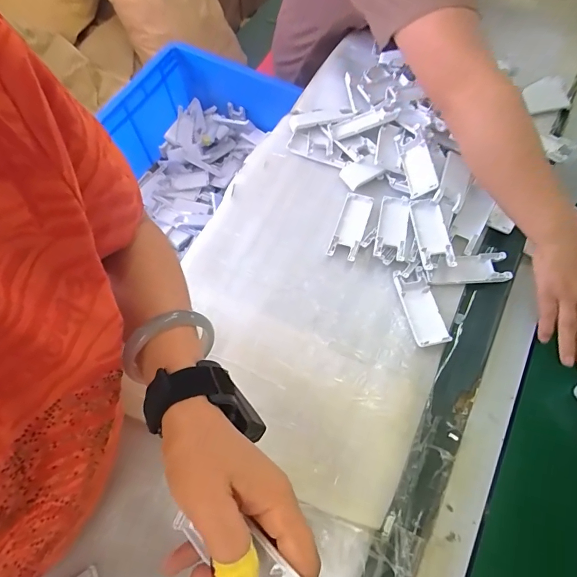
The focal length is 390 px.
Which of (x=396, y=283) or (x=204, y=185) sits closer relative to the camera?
(x=396, y=283)

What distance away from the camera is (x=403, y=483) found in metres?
0.413

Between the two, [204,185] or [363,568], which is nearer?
[363,568]

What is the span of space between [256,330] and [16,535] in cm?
29.0

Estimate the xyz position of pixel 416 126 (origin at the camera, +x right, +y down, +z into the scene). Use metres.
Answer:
(0.186, -0.235, 0.563)

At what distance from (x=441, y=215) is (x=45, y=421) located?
0.494 m

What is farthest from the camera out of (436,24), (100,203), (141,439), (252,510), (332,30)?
(332,30)

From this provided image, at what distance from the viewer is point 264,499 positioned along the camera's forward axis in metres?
0.216

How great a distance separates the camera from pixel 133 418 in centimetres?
44.3

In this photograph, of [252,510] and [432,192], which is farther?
[432,192]

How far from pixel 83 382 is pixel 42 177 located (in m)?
0.128

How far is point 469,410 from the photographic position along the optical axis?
0.448 meters

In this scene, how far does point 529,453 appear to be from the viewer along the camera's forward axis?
0.443 meters

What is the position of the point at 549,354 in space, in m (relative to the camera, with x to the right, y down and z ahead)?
(0.312, 0.078, 0.464)

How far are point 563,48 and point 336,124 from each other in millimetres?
504

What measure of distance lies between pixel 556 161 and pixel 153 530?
73.6 cm

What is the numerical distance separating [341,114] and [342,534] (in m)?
0.566

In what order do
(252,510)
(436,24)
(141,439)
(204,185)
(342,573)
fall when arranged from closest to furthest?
(252,510), (342,573), (141,439), (436,24), (204,185)

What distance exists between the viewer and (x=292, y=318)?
1.602 ft

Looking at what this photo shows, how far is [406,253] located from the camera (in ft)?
1.694

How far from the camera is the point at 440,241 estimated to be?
506 mm

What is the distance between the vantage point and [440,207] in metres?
0.533

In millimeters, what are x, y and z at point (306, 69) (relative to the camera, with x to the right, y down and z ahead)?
(40, -492, 875)
